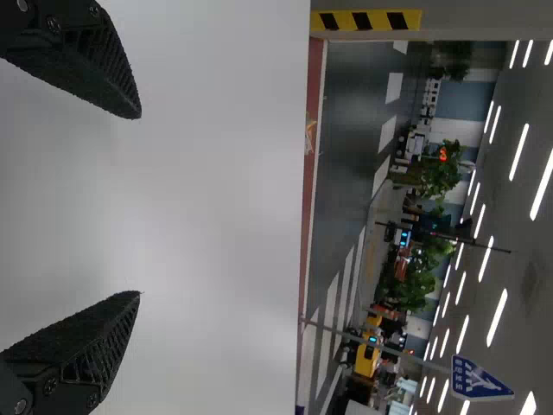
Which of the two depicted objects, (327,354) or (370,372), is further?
(370,372)

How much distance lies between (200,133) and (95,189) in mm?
113

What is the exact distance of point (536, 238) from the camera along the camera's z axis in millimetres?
5028

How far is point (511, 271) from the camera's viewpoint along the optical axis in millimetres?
5670

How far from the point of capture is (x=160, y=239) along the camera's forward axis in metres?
0.292

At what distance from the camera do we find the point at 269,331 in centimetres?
58.0

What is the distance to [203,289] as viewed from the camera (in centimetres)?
37.0

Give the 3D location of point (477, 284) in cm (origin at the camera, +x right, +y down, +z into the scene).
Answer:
(437.1, 175.2, 730.2)

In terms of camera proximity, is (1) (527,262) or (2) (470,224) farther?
(2) (470,224)

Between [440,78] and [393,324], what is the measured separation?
771.0cm

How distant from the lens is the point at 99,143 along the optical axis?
8.71 inches

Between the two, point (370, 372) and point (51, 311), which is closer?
point (51, 311)

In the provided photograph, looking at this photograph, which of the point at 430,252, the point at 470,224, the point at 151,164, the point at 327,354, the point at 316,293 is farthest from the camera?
the point at 430,252

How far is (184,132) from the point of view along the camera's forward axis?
29.1 cm

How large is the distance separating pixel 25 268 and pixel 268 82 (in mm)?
309

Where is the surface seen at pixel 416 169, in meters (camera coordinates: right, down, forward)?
(3.697, -0.923, 8.877)

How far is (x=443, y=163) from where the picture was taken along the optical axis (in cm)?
871.3

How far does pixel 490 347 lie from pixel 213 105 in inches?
279.40

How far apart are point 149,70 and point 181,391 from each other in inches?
12.91

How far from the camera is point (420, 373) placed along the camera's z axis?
8.499 m

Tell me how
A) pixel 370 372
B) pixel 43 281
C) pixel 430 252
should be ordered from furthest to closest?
1. pixel 430 252
2. pixel 370 372
3. pixel 43 281

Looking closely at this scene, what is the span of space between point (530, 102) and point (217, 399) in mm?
8334

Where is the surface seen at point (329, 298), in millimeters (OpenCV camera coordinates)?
(812, 1430, 5132)
